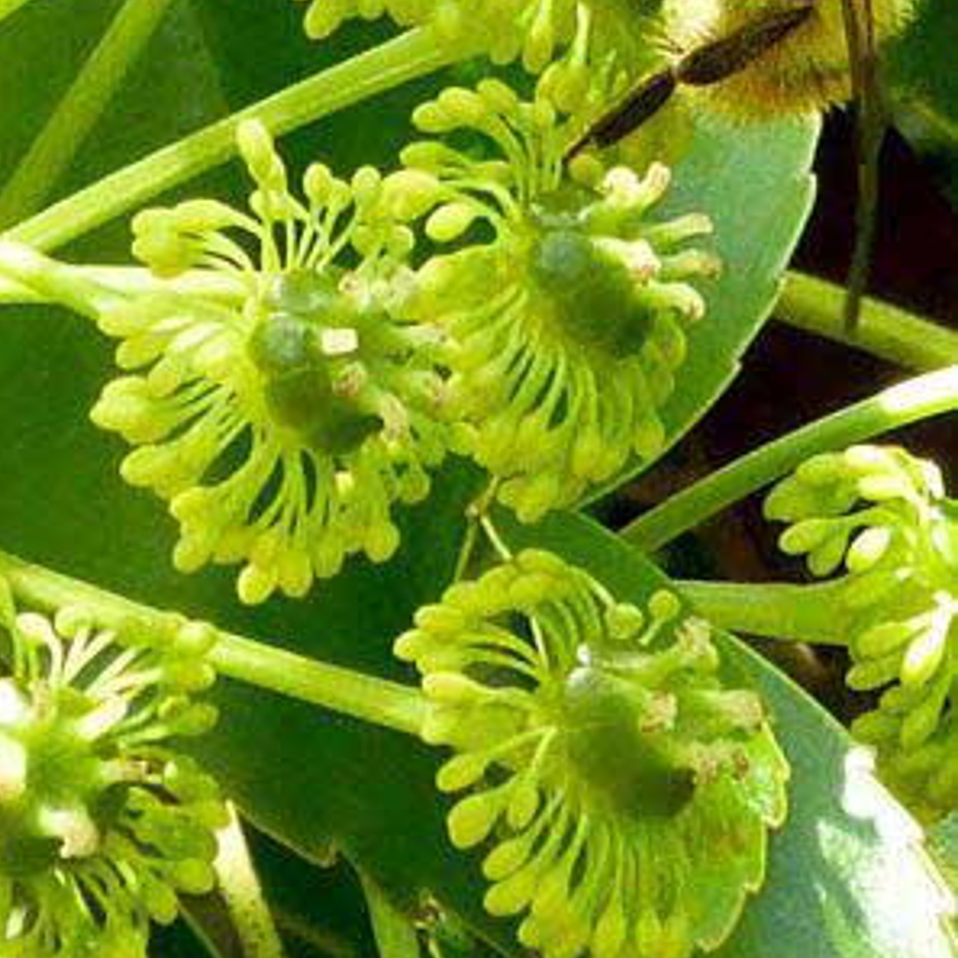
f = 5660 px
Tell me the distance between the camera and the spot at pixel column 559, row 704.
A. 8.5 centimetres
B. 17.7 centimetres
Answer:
B
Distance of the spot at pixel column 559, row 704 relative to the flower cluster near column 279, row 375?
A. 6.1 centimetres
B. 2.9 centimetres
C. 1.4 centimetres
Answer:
C
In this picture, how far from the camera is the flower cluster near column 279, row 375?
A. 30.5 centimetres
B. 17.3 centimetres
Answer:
B
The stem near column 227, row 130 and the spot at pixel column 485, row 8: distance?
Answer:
0.9 centimetres
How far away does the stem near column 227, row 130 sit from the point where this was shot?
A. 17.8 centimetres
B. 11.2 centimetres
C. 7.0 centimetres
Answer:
A
